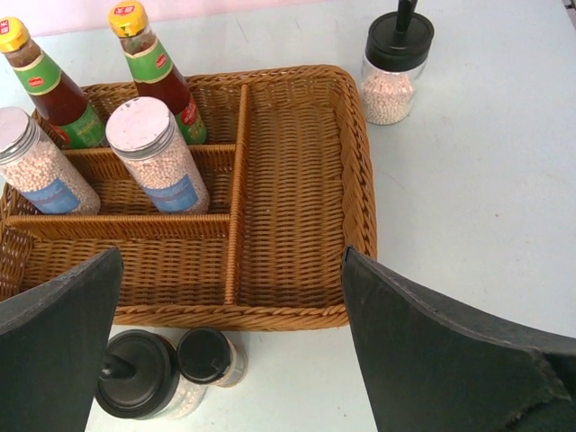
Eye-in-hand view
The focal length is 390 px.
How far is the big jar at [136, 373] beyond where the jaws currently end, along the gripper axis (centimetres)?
around 0.6 cm

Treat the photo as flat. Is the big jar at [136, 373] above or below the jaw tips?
below

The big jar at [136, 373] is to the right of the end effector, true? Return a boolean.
false

